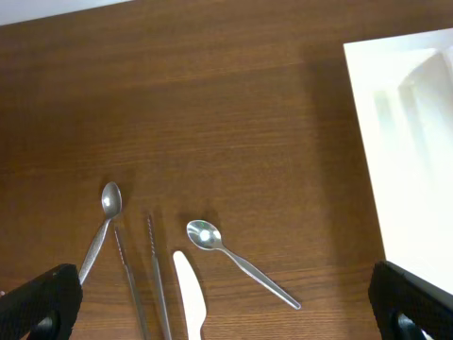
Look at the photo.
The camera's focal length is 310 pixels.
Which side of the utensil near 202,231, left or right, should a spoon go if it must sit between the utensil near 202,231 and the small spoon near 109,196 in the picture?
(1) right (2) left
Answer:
(2)
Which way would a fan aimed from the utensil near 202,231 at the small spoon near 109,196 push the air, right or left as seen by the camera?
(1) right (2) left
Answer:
(2)
